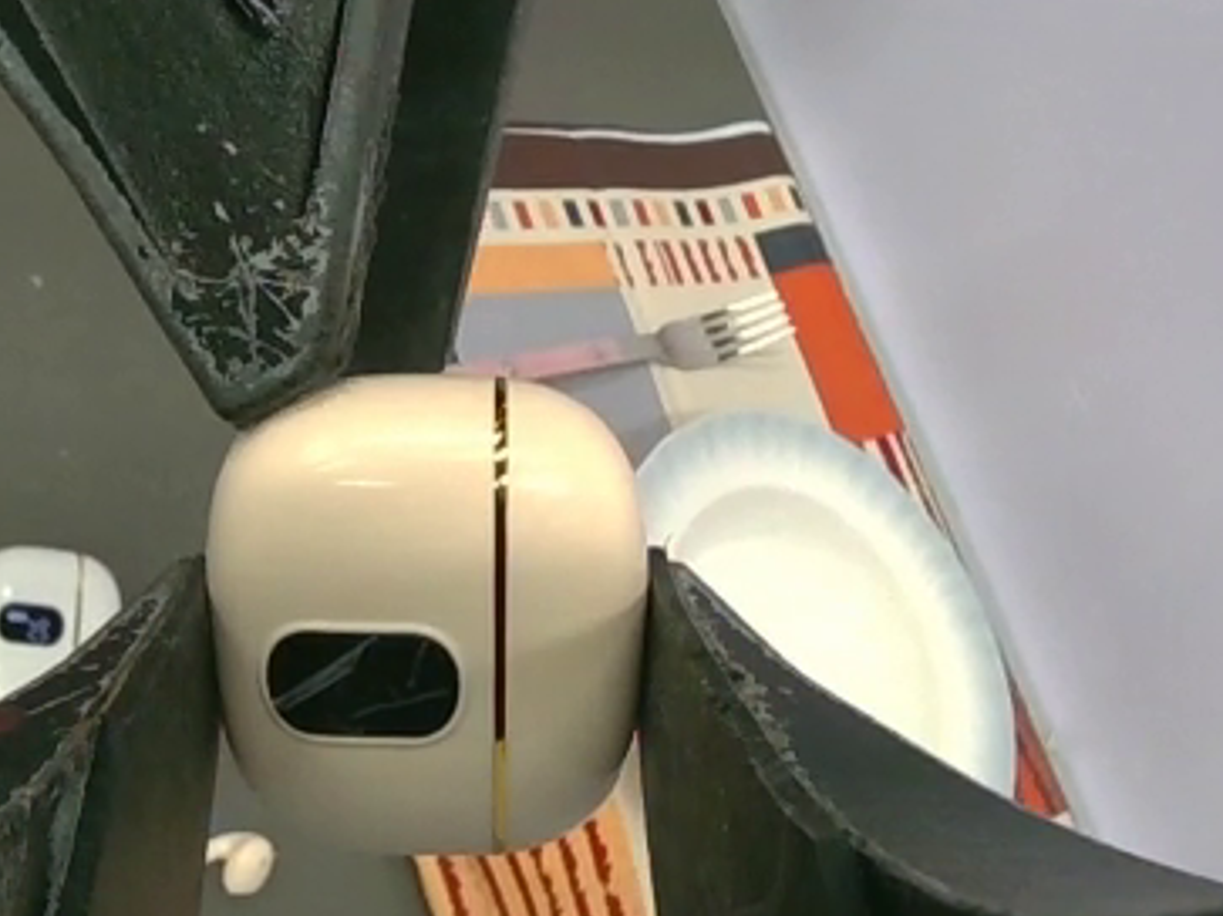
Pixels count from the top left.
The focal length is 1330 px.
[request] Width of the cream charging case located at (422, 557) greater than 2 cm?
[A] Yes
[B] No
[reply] A
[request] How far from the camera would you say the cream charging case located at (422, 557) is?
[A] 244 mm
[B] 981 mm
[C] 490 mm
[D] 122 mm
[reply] D
